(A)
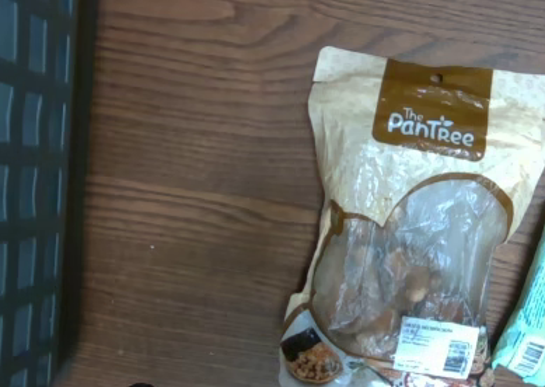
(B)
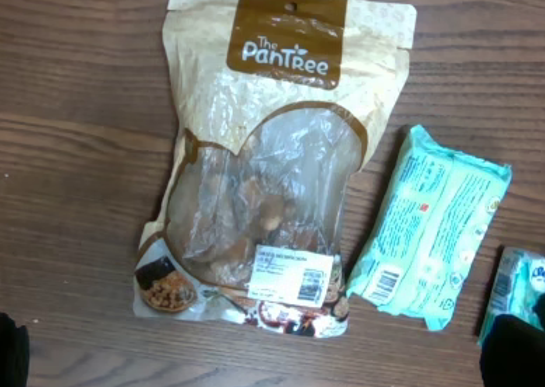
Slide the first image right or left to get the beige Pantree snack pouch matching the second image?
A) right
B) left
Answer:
B
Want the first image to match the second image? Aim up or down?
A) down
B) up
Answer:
A
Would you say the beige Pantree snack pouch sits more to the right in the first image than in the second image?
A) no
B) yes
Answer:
B
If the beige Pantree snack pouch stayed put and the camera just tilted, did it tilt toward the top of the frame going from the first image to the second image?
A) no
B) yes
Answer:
A
